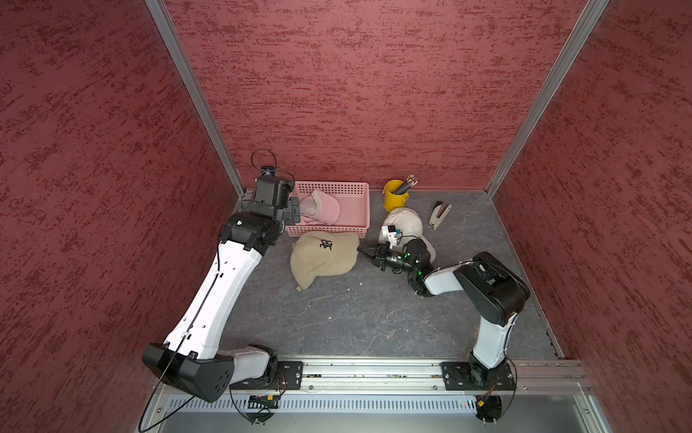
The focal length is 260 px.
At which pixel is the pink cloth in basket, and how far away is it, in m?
(318, 208), 1.135 m
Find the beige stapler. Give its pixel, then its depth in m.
(439, 211), 1.127 m
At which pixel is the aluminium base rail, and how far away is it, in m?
(320, 376), 0.769 m
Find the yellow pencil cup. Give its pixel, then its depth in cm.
(393, 201), 110.1 cm
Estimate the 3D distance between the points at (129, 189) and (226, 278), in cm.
44.5
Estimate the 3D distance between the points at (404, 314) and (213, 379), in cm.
61.2
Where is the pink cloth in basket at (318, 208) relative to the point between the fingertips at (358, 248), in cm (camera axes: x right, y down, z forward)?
-16.7, -13.7, 27.1
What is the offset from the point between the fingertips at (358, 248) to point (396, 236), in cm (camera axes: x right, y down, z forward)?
12.9, -4.0, 0.4
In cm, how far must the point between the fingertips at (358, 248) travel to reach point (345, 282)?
15.9
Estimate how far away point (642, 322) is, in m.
0.611
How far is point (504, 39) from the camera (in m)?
0.787
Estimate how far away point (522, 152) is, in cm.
105.1
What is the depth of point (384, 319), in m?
0.863
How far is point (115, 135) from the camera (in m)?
0.612
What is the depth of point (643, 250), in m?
0.613
